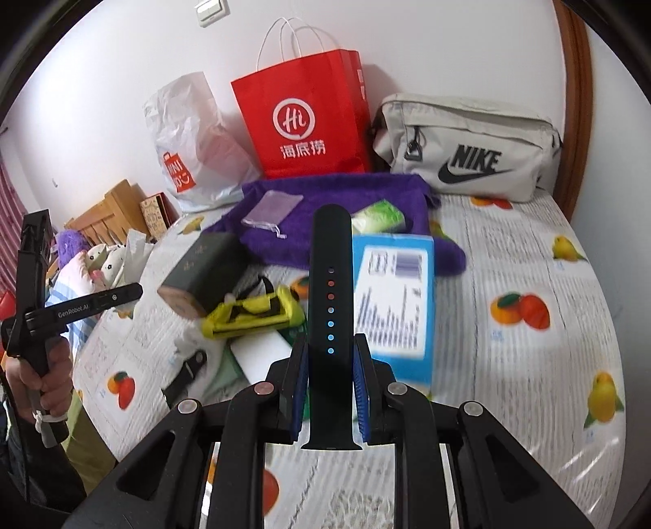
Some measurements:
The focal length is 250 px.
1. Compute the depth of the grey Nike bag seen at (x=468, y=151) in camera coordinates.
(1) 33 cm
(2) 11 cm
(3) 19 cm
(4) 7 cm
1
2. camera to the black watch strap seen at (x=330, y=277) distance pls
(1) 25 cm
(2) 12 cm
2
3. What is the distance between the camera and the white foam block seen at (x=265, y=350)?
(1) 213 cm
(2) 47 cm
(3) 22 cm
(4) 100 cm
3
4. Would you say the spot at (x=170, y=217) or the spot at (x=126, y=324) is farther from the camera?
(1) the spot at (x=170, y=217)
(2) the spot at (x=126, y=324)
1
